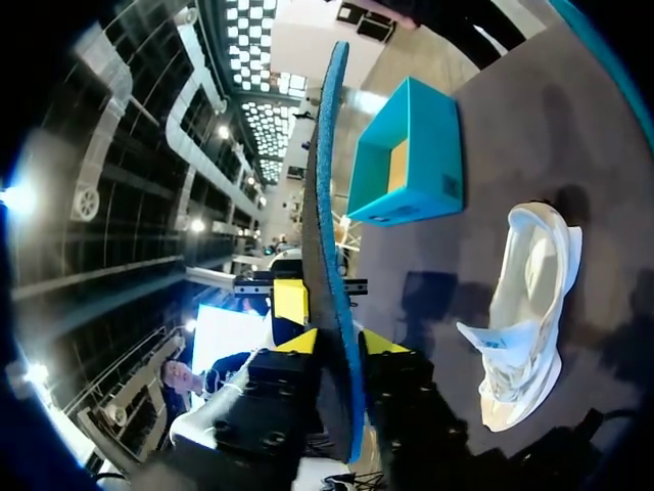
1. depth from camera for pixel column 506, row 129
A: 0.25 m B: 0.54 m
A
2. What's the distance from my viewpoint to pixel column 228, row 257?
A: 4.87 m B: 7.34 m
B
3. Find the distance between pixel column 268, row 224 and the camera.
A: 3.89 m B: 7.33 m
B
